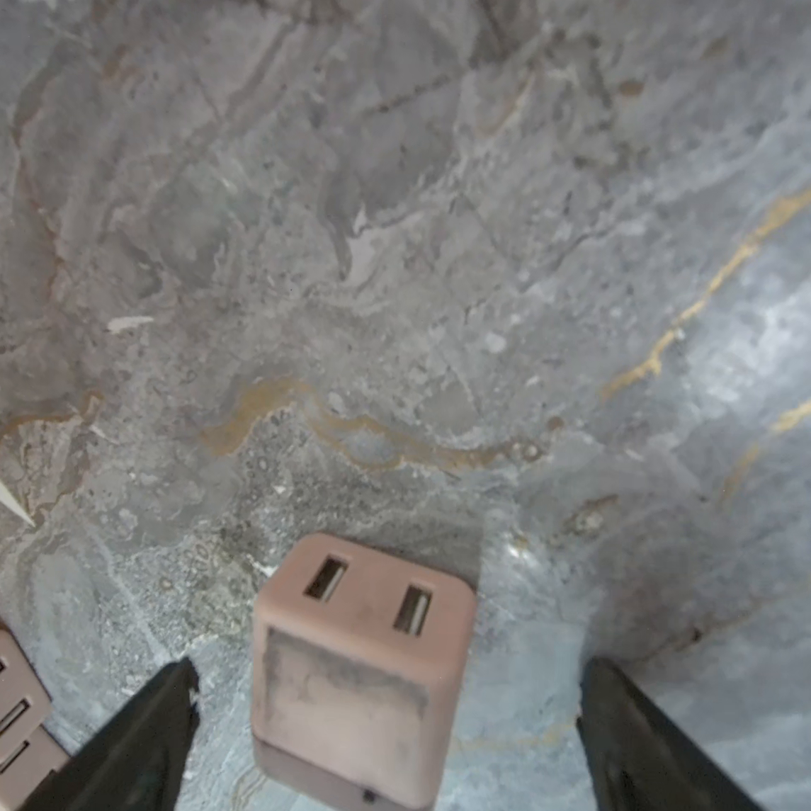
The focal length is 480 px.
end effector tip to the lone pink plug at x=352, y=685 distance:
1.4 cm
